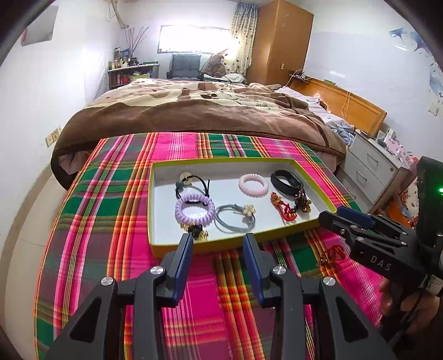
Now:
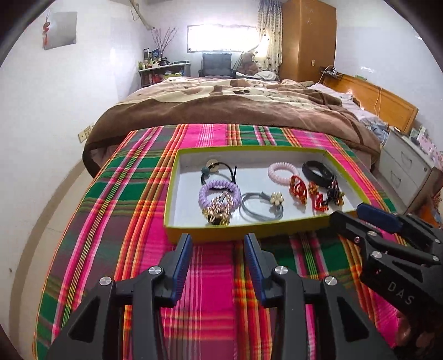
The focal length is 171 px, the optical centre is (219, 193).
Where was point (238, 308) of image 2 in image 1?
[225, 313]
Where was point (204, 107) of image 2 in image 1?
[173, 112]
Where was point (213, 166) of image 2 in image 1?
[186, 179]
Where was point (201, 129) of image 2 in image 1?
[172, 138]
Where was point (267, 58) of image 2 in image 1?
[236, 61]
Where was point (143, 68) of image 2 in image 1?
[112, 68]
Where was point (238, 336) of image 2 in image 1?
[230, 336]
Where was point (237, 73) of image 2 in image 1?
[204, 75]
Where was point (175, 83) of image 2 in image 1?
[143, 86]
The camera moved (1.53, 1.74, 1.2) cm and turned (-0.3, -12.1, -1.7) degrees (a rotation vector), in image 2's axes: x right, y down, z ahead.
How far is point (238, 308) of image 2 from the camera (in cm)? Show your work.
Match in image 1: (225, 313)
Lens distortion: too large to triangulate
Depth by eye ≈ 12.9 cm
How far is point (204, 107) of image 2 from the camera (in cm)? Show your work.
Match in image 1: (173, 112)
Lens distortion: too large to triangulate
Depth by eye ≈ 70.1 cm
